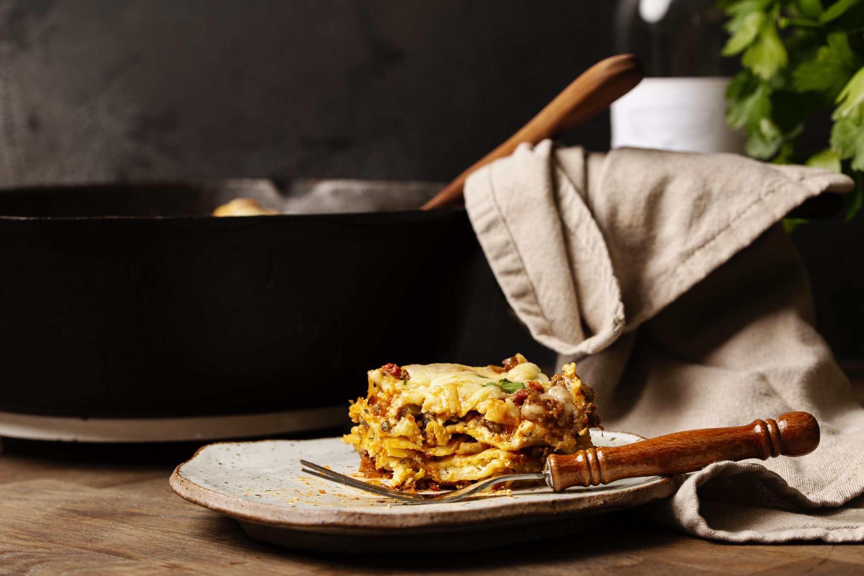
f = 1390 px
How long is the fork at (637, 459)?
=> approx. 203 mm
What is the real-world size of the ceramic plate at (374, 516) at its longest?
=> approx. 194 mm
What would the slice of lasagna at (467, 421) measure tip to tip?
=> approx. 104 mm
